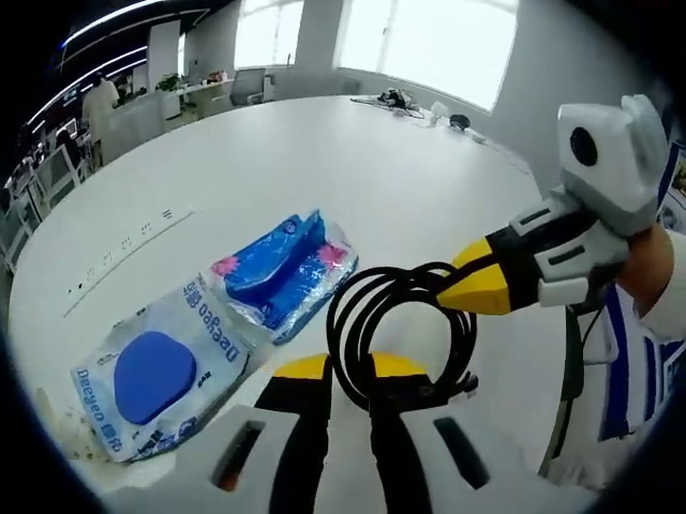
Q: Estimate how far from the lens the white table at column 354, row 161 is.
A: Around 436 mm.
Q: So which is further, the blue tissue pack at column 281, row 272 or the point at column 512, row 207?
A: The point at column 512, row 207, I'd say.
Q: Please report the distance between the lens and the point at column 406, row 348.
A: It's about 192 mm away.
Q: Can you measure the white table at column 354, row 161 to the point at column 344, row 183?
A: It's about 102 mm.
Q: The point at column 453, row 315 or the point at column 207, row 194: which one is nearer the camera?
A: The point at column 453, row 315 is nearer the lens.
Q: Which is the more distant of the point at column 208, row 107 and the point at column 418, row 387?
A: The point at column 208, row 107.
